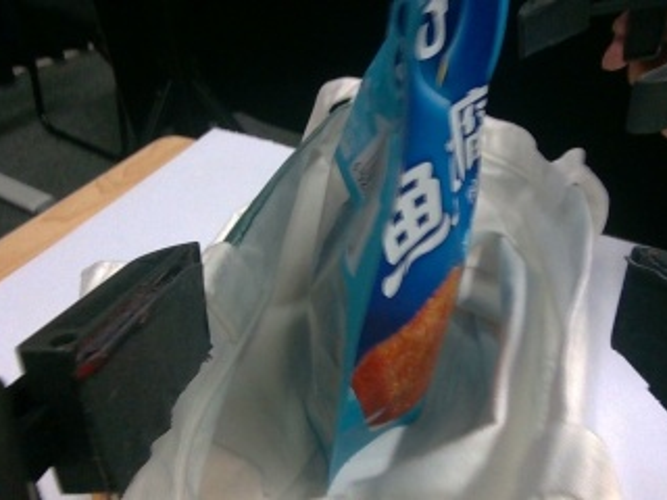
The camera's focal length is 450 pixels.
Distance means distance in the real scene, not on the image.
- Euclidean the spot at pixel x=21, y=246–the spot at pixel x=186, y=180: 13.5cm.
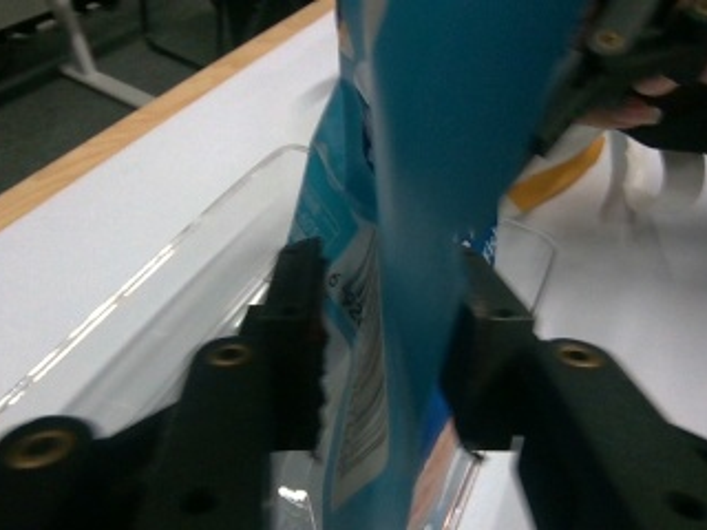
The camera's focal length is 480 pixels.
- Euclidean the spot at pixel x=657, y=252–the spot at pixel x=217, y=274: 30.4cm.
